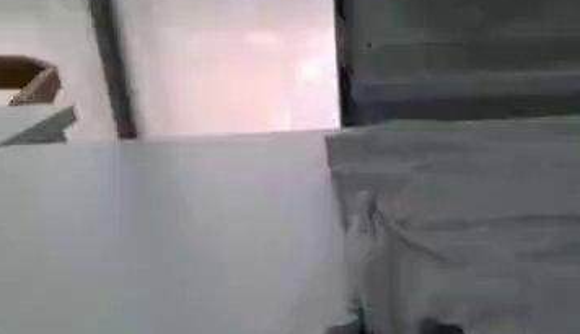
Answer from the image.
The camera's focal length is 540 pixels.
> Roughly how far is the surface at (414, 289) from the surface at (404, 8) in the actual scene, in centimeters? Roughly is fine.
~122 centimeters
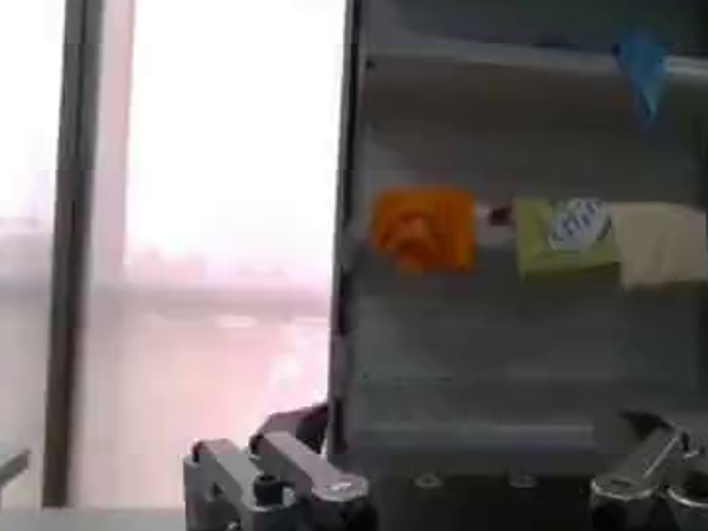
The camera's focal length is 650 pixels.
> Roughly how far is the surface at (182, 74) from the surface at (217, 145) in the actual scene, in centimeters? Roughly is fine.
~21 centimeters
